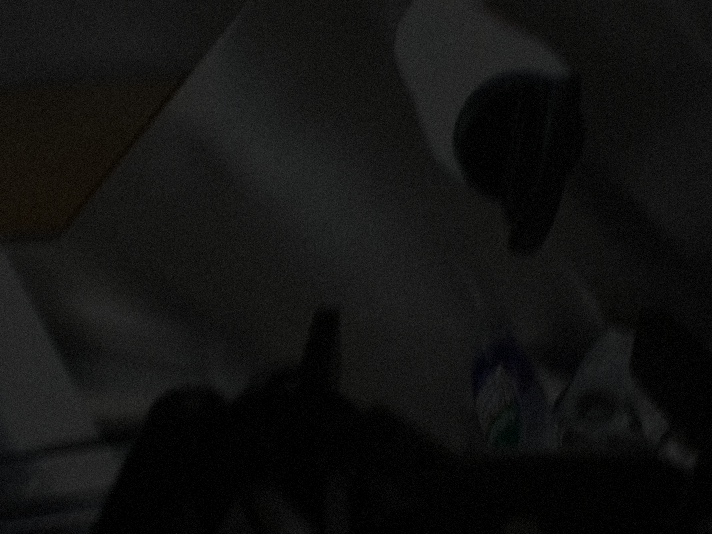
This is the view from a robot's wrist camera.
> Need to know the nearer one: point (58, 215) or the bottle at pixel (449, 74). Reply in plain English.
Out of point (58, 215) and the bottle at pixel (449, 74), closest to the camera is the bottle at pixel (449, 74).
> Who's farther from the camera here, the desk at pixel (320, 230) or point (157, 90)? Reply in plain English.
Between the desk at pixel (320, 230) and point (157, 90), the more distant from the lens is point (157, 90).
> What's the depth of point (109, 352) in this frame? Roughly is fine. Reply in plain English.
Relative to the camera, point (109, 352) sits at a depth of 27 inches.
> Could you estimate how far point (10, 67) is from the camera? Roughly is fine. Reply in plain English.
The distance from the camera to point (10, 67) is 54 inches.
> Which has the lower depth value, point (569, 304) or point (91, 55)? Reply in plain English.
Between point (91, 55) and point (569, 304), the nearer to the camera turns out to be point (569, 304).
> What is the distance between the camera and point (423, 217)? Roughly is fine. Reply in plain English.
In this image, the depth of point (423, 217) is roughly 23 inches.
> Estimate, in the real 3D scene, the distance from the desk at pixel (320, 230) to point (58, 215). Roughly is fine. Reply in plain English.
Going straight from the desk at pixel (320, 230) to point (58, 215) covers 13 inches.
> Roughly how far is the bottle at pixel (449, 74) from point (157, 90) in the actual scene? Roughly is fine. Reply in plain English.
Measured in 3D, the distance from the bottle at pixel (449, 74) to point (157, 90) is 39 inches.
